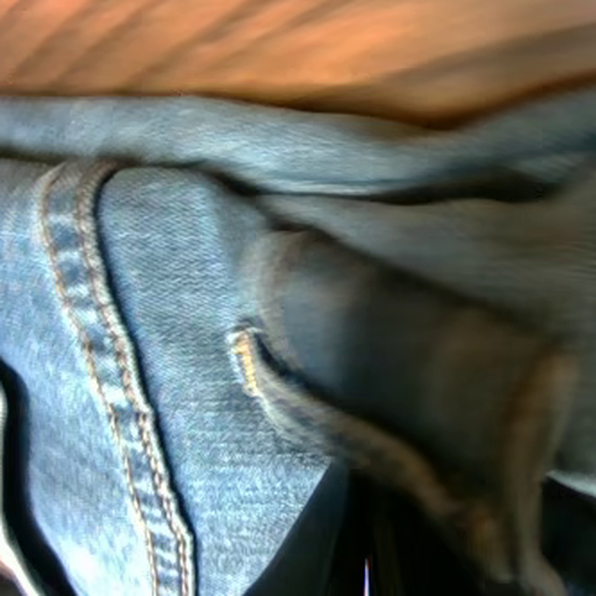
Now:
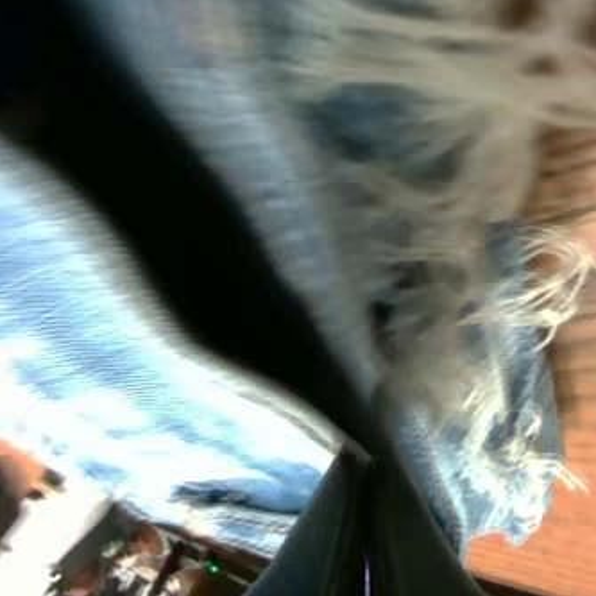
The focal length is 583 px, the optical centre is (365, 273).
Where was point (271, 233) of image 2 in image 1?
out of view
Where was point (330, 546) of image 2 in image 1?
on the gripper
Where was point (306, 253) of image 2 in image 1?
out of view
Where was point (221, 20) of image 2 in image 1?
out of view
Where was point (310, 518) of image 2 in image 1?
on the gripper
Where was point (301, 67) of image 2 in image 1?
out of view
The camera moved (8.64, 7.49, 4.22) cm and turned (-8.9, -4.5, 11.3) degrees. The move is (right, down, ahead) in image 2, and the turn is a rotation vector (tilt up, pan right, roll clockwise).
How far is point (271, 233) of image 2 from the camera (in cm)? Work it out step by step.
Same point in image 1: out of view, so can't triangulate
Depth ≈ 8.0 cm
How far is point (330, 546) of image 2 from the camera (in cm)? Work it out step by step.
Same point in image 1: it moves with the camera, so can't triangulate
Depth ≈ 6.2 cm
